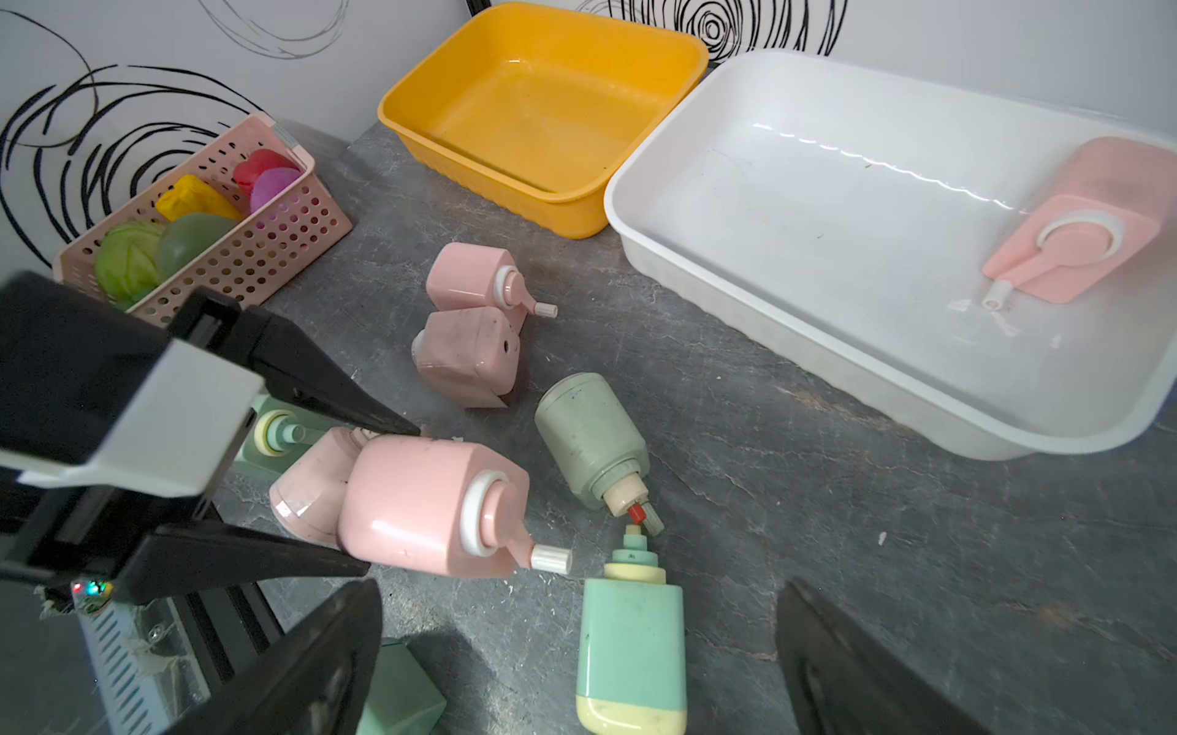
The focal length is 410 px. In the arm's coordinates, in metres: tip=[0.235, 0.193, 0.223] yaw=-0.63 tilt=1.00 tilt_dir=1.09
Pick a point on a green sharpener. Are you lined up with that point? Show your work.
Green sharpener: at (631, 642)
Spot straight below the gripper: (637, 611)
Error right in the image ~ -0.004 m
Error up in the image ~ -0.013 m
Image right, in the arm's axes = (cos(yaw), sin(yaw)) = (cos(-0.63), sin(-0.63)) = (0.808, -0.589)
Image up, in the arm's axes = (-sin(yaw), cos(yaw)) = (0.589, 0.808)
Move = error right * image right + error up * image up = -0.004 * (0.808, -0.589) + (-0.013) * (0.589, 0.808) = (-0.011, -0.008) m
Target = tip + move = (0.235, 0.193) + (-0.011, -0.008) = (0.224, 0.185) m
Distance to move = sqrt((-0.011)**2 + (-0.008)**2) = 0.014 m
Lined up (within 0.02 m)? 0.014 < 0.02, so yes
